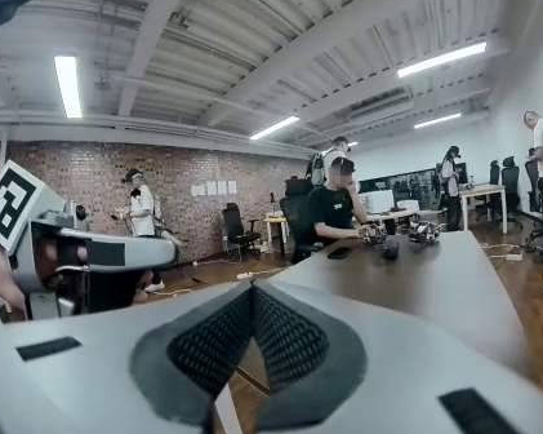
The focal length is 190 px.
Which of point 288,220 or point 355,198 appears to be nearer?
point 355,198

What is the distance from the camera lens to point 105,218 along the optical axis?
257.5 centimetres

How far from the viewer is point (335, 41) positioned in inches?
61.66

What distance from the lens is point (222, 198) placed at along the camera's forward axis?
425.6 centimetres

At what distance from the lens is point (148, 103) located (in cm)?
267.4

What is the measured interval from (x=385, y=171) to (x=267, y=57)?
429.4 cm

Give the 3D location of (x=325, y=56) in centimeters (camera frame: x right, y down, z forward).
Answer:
(83.8, -224.9, 218.7)

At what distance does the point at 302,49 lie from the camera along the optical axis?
177.2 centimetres

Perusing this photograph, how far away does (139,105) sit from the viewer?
2.62m

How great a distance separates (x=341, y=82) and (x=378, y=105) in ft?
3.82

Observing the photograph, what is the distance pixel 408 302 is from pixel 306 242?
1176 mm

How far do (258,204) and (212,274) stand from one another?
2.40 metres

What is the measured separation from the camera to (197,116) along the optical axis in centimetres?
353.5

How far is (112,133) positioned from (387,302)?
4037 mm

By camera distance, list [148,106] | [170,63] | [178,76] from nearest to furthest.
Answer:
[170,63]
[178,76]
[148,106]

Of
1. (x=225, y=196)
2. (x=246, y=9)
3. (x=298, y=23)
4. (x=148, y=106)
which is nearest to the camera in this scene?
(x=246, y=9)

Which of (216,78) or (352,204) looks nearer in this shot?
(352,204)

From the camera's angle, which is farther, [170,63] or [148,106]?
[148,106]

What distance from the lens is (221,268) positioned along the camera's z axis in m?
3.37

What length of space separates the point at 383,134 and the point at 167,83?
5216 millimetres

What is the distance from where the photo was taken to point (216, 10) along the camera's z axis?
1.24 m

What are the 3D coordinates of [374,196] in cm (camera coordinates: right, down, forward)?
(123.5, -21.1, 220.5)

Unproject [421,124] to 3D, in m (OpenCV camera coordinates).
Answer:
(3.718, -2.089, 3.831)
